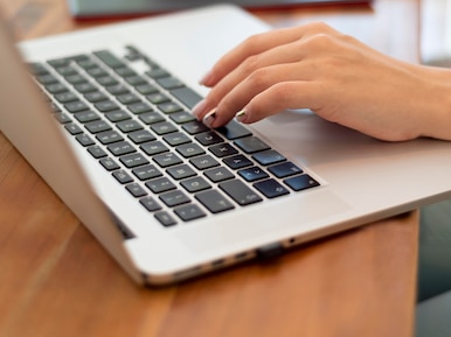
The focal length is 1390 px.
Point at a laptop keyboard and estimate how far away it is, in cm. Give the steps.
Position in the image: (162, 138)
Edge pixels: (32, 63), (282, 196)
Apparent size = sqrt((282 - 32)^2 + (196 - 63)^2) = 283 px
True size: about 19.5 cm
Depth = focal length * true size / apparent size = 1390 * 19.5 / 283 = 95.8 cm
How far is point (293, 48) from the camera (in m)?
0.986
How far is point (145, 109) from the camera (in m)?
1.015
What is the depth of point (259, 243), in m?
0.841
